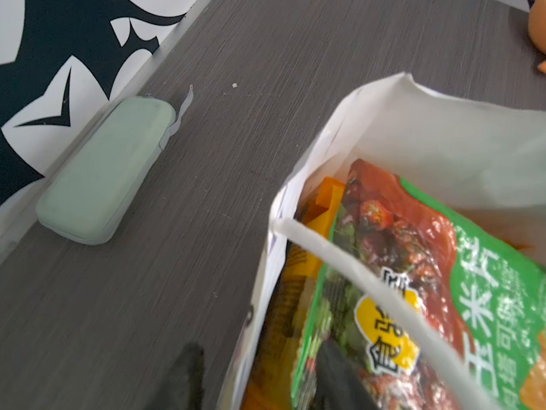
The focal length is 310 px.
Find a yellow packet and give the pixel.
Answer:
[287,293]

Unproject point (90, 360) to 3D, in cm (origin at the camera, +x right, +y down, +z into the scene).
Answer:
(-17.4, 13.7, 29.4)

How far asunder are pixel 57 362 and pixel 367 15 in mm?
595

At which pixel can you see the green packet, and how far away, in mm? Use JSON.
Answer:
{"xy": [474, 293], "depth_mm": 131}

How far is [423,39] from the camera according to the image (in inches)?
19.29

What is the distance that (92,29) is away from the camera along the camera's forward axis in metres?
0.334

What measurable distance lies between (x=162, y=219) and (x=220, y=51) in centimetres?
25.0

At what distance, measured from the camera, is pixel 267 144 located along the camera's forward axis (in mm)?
394

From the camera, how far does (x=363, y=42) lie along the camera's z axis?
1.552 ft

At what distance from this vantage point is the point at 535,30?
0.500m

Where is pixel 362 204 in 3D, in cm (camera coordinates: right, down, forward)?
(3.7, -0.1, 13.1)

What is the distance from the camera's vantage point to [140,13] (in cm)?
39.1

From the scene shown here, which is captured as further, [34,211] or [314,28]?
[314,28]

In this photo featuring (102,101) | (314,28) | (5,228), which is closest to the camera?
(5,228)

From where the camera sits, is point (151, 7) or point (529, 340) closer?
point (529, 340)

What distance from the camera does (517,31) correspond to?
523 mm

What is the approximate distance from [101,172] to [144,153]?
1.87 inches

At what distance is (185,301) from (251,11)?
0.415 metres

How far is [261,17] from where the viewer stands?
470 millimetres
